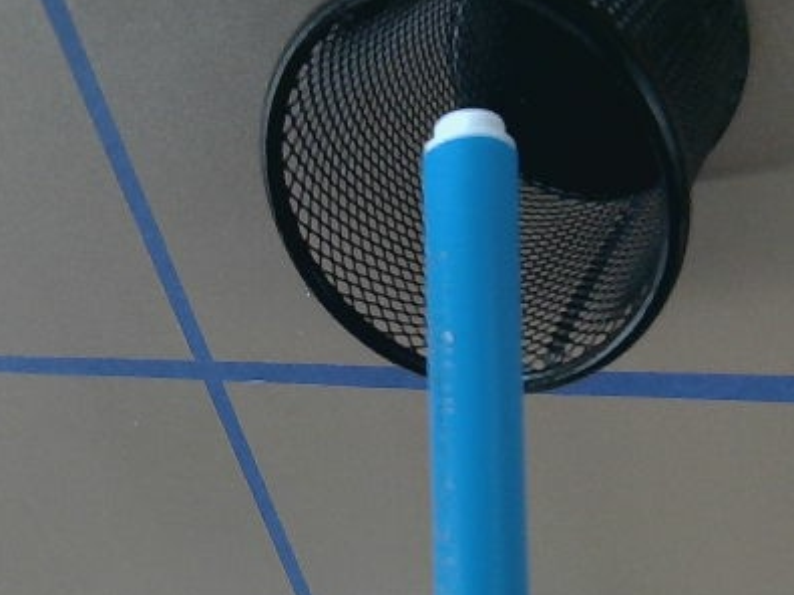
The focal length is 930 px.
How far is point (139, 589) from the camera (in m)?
0.55
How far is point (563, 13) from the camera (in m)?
0.16
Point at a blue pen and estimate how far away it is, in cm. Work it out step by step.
Pixel: (479, 471)
Edges: (433, 503), (526, 500)
Span in the image = √((526 - 433)² + (503 - 500)²) = 93 px
Physical span ≈ 1.4 cm
Distance = focal length × physical span / span in the image = 930 × 1.4 / 93 = 14.0 cm
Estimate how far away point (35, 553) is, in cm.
57.7
